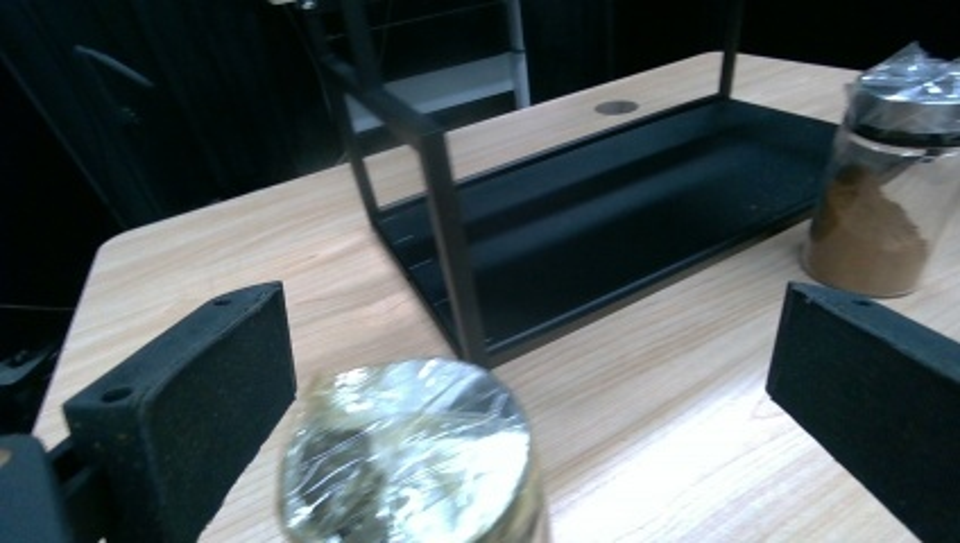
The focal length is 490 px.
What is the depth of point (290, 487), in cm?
9.4
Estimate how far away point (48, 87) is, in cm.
104.1
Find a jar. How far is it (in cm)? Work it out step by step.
Position in the image: (408, 458)
Edges: (286, 450), (533, 450)
Span in the image = 533 - 286 = 247 px
Actual span ≈ 5.0 cm
Depth = focal length × actual span / span in the image = 490 × 5.0 / 247 = 9.9 cm
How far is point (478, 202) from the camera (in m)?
0.352
